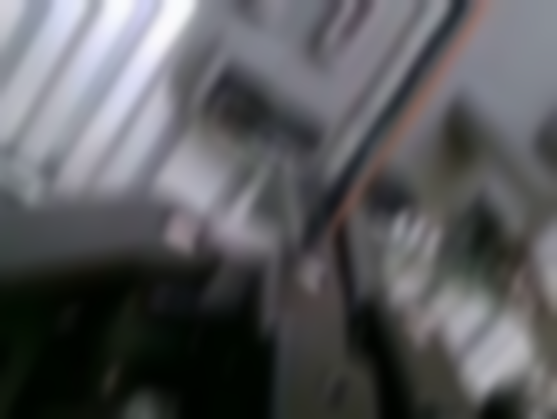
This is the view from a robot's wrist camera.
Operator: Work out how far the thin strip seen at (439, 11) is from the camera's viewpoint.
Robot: Approximately 13.8 centimetres
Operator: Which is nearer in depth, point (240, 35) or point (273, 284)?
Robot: Point (273, 284)
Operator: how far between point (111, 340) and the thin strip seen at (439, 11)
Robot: Approximately 7.6 centimetres
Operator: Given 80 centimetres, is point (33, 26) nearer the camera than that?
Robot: Yes
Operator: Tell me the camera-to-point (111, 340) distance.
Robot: Approximately 9.9 centimetres
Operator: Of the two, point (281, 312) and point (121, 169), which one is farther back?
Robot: Point (121, 169)
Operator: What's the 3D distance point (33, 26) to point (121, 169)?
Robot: Approximately 7.6 centimetres
